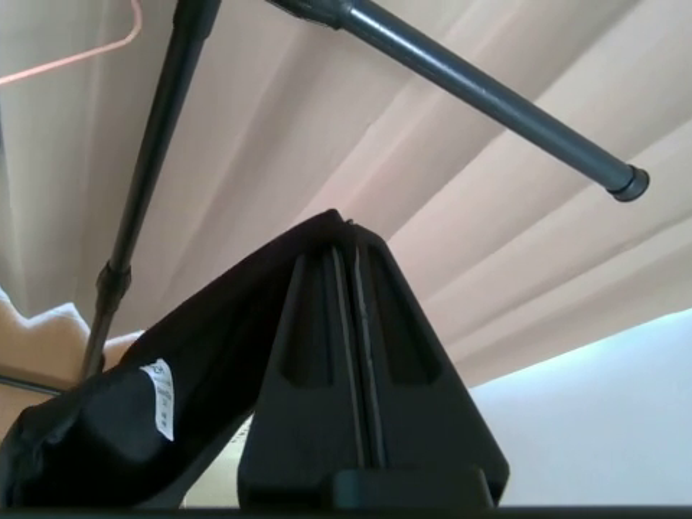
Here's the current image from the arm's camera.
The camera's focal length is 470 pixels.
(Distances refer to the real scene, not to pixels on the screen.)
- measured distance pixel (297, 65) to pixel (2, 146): 45.2 cm
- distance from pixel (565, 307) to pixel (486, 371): 34.7 cm
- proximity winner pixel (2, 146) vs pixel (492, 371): pixel (2, 146)
